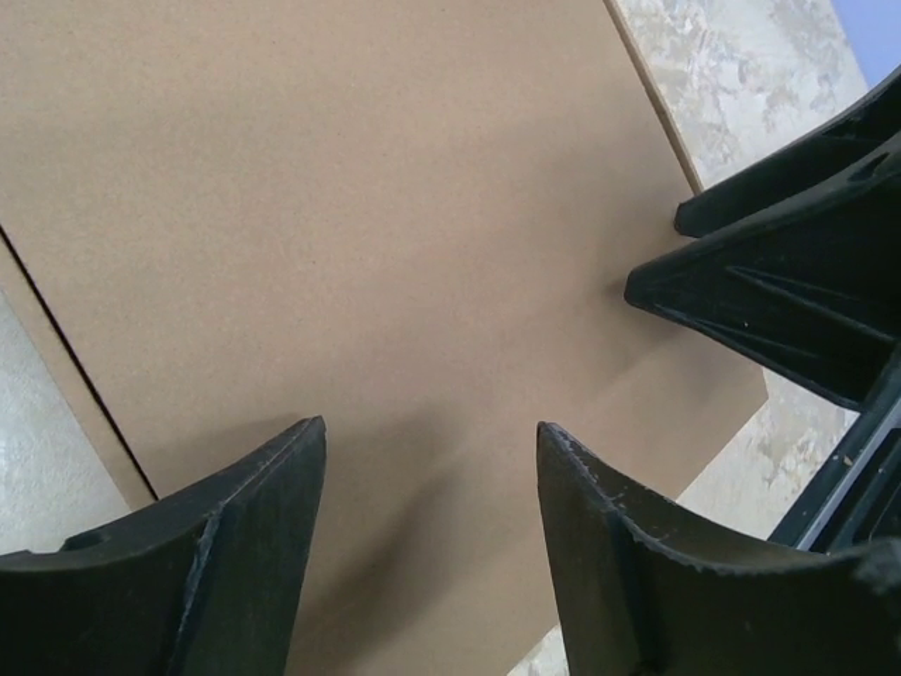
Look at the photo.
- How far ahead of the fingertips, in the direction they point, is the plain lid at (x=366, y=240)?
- 2.2 in forward.
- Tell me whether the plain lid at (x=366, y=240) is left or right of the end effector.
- Pretty sure it's left.
